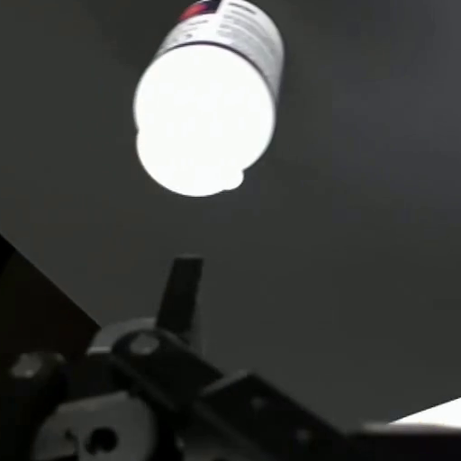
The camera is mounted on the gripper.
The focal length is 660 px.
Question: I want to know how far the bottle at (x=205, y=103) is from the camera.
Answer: 248 millimeters

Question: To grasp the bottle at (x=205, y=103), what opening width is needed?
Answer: 56 millimeters

